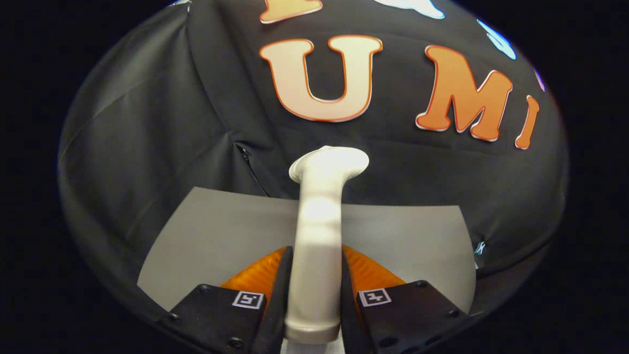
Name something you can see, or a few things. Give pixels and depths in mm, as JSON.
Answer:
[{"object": "flat grey worktop", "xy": [216, 230], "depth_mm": 219}, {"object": "white garment steamer", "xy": [319, 235], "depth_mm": 131}, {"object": "small square marker", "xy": [247, 299], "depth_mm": 60}]

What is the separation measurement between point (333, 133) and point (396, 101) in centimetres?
23.1

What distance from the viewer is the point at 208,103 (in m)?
0.507

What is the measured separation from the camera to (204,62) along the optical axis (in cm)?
38.1

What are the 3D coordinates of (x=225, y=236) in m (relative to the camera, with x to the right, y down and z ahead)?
(-0.124, 0.095, 0.210)

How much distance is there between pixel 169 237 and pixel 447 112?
743 mm

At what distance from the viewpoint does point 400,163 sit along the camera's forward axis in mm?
562

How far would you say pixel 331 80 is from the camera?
41.0 cm

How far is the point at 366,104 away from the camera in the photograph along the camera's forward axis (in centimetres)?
44.3

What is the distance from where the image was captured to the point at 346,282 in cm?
8.5

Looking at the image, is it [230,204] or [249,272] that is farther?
[230,204]

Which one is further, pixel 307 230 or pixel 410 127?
pixel 410 127

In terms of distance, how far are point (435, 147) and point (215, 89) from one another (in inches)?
30.69

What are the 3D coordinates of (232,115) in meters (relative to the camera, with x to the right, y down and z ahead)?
(-0.299, -0.259, 0.556)

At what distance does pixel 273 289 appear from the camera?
0.077m

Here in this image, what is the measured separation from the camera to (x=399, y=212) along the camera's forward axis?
0.744 feet

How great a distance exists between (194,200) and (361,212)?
0.969ft

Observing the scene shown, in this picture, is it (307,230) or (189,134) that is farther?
(189,134)
